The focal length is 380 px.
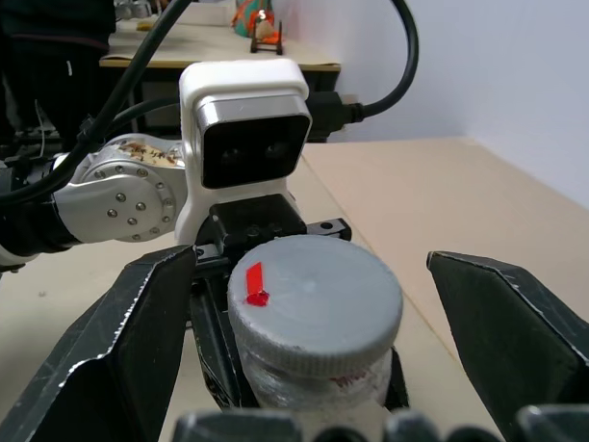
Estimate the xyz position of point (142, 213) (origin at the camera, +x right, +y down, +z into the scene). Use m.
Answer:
(-0.089, -0.005, 0.221)

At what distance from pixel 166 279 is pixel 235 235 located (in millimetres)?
71

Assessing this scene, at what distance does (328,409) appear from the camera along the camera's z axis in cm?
9.1

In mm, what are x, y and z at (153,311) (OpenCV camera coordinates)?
(-26, 17, 70)

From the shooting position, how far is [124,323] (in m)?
0.06

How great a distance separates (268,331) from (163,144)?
0.562 ft

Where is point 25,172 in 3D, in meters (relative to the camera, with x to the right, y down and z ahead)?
(-0.160, -0.029, 0.219)

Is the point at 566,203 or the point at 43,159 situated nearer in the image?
the point at 43,159

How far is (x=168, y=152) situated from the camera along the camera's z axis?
221 millimetres

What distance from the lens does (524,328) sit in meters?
0.07

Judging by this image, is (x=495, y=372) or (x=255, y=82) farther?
(x=255, y=82)

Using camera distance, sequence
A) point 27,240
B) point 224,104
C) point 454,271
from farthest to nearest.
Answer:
1. point 27,240
2. point 224,104
3. point 454,271

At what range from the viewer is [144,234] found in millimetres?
233

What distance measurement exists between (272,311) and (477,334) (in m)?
0.05

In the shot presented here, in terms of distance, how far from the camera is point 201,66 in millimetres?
134

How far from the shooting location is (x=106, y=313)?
6.3 cm

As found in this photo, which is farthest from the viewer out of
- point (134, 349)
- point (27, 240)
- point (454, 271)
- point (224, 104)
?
point (27, 240)

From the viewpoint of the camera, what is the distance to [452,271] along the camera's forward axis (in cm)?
9.2

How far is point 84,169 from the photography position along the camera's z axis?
8.21 inches

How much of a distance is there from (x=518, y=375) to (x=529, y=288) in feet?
0.05

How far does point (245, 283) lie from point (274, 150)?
0.220 ft

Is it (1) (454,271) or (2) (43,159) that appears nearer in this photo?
(1) (454,271)

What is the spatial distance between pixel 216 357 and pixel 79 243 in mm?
159
